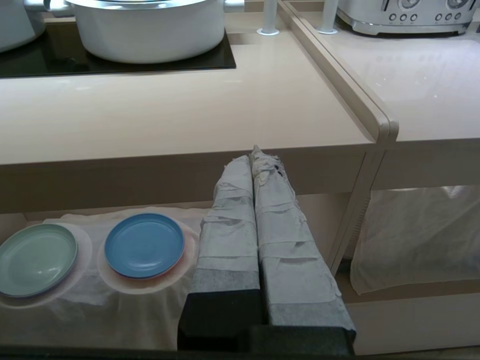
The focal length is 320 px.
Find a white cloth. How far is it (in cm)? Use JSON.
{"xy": [451, 233], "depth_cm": 76.6}
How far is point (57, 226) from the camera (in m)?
0.821
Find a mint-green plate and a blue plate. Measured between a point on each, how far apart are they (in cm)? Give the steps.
Mint-green plate: at (35, 256), depth ≈ 78.1 cm
Blue plate: at (144, 241), depth ≈ 81.2 cm
Difference in the image plane ≈ 26.2 cm
Depth difference = 81.2 − 78.1 = 3.1 cm
Total distance = √(difference in the image plane² + depth difference²) = √(26.2² + 3.1²) = 26.4 cm
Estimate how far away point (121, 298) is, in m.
0.718
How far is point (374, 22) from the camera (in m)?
0.743
